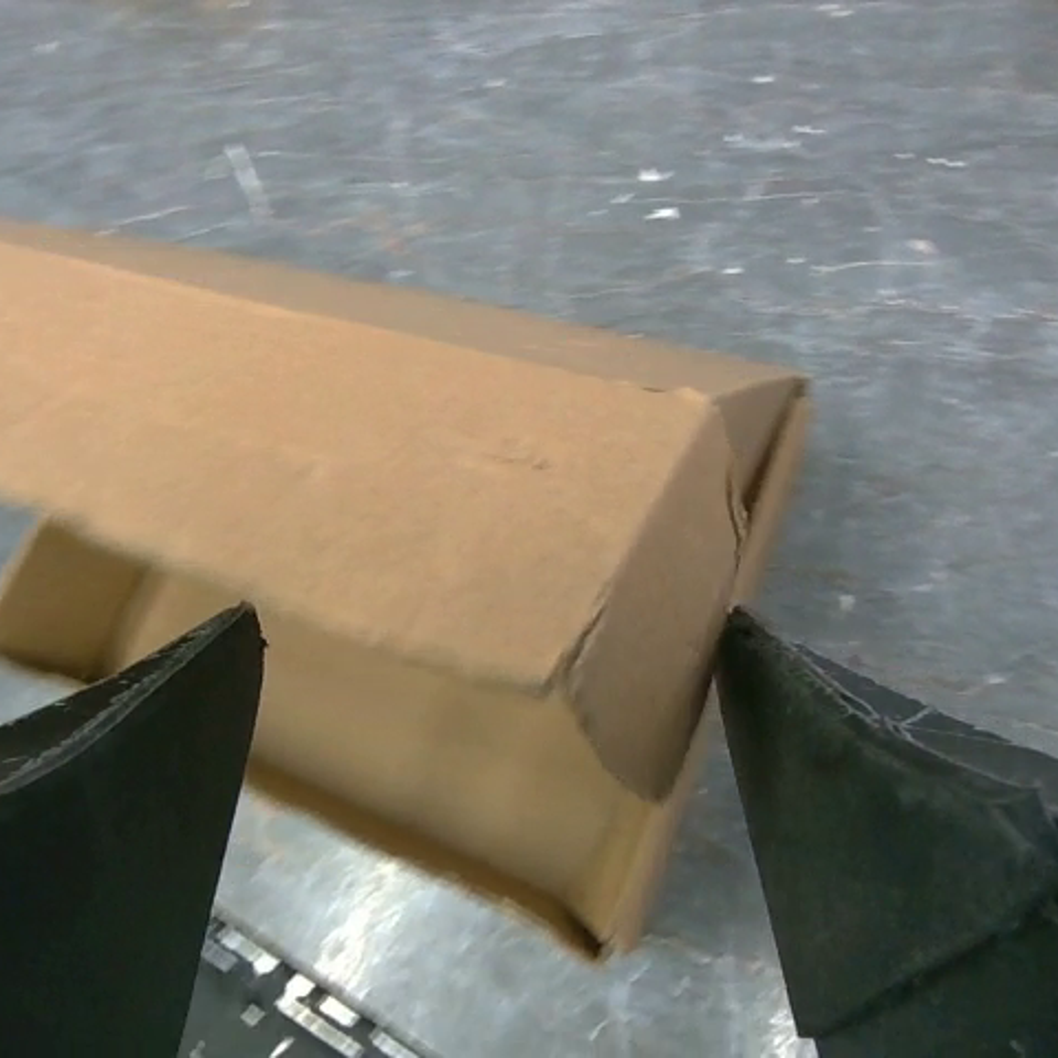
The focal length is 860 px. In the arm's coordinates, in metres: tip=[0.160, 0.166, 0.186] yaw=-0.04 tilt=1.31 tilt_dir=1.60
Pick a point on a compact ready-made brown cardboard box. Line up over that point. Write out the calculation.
Compact ready-made brown cardboard box: at (492, 519)
Going straight down, the gripper lands at: (485, 629)
Gap right in the picture ≈ 0.011 m
Gap up in the picture ≈ 0.002 m
Picture right, in the arm's axes = (cos(yaw), sin(yaw)) = (cos(-0.04), sin(-0.04)) = (0.999, -0.040)
Picture up, in the arm's axes = (-sin(yaw), cos(yaw)) = (0.040, 0.999)
Move = gap right × picture right + gap up × picture up = 0.011 × (0.999, -0.040) + 0.002 × (0.040, 0.999) = (0.011, 0.002) m
Goal = tip + move = (0.160, 0.166) + (0.011, 0.002) = (0.171, 0.168) m
Length of the move = √(0.011² + 0.002²) = 0.011 m
Already lined up (within 0.02 m)? 0.011 < 0.02, so yes
